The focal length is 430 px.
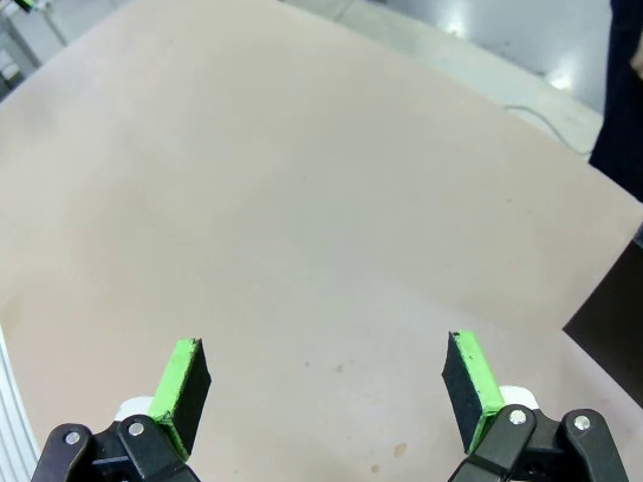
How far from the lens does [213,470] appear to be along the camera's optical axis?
0.304 meters

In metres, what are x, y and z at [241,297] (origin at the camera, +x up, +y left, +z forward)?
(-0.050, 0.071, 0.377)

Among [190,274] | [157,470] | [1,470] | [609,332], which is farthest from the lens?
[1,470]

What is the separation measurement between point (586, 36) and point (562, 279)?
2.070m

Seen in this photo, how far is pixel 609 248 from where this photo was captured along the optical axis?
324 mm

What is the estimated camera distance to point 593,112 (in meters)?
1.430

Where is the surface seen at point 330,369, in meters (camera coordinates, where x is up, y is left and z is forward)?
(-0.101, -0.007, 0.330)

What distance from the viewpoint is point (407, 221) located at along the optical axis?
381mm

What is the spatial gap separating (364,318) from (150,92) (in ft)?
1.509

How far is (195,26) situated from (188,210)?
0.396 metres

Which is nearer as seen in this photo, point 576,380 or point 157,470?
point 157,470

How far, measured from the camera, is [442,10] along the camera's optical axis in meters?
1.954

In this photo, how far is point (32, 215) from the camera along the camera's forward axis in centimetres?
50.6

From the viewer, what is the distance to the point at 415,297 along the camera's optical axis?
344mm

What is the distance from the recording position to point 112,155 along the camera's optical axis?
521 millimetres

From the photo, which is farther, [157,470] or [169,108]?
[169,108]

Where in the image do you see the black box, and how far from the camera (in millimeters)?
[634, 323], 218 millimeters

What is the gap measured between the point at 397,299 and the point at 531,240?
130 millimetres
